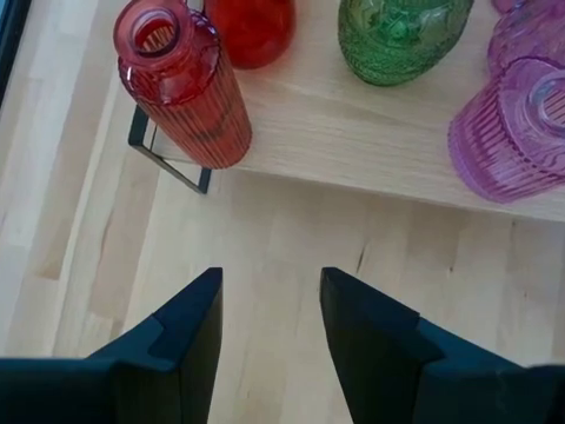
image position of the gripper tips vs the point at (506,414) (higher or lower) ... Higher
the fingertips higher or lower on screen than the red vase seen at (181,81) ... Lower
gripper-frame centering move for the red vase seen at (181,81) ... Left by 0.03 m and up by 0.05 m
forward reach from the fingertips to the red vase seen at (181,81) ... 0.08 m
